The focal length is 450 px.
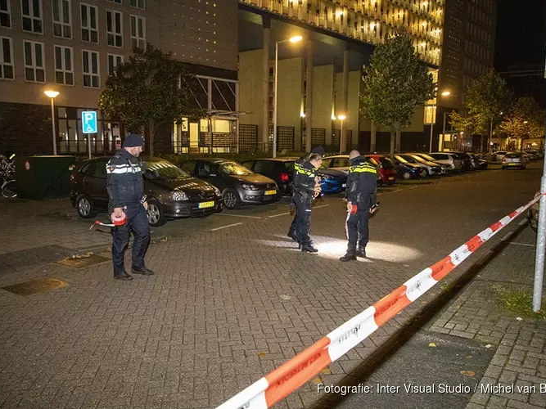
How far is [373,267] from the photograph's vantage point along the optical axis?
7.40 metres

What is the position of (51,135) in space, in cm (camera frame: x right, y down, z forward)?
(-1374, -430, 2813)

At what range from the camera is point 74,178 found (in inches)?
491

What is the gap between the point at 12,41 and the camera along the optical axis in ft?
84.9

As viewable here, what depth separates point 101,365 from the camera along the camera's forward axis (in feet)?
13.6

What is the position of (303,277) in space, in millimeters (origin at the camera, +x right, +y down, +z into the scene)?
(465, 1122, 6826)

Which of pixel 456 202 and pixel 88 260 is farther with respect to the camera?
pixel 456 202

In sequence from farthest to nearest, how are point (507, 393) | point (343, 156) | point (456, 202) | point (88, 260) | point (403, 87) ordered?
point (403, 87)
point (343, 156)
point (456, 202)
point (88, 260)
point (507, 393)

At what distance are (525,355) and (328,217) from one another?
887cm

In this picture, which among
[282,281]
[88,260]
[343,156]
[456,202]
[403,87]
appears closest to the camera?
[282,281]

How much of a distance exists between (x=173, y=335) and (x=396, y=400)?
2398 millimetres

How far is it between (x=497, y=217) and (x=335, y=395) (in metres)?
11.0

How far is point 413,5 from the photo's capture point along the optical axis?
2272 inches

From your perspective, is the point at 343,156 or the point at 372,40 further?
the point at 372,40

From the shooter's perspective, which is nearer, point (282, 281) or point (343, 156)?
point (282, 281)

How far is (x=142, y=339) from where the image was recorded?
15.3ft

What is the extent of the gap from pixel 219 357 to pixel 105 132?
29384 millimetres

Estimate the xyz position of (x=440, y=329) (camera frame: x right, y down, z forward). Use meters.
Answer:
(1.84, 1.37, 4.84)

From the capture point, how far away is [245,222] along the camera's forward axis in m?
12.0

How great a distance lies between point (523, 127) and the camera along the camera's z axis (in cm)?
6756

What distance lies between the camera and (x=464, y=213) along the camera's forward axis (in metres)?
13.5

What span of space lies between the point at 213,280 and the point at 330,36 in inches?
1617

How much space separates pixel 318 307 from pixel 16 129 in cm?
2644
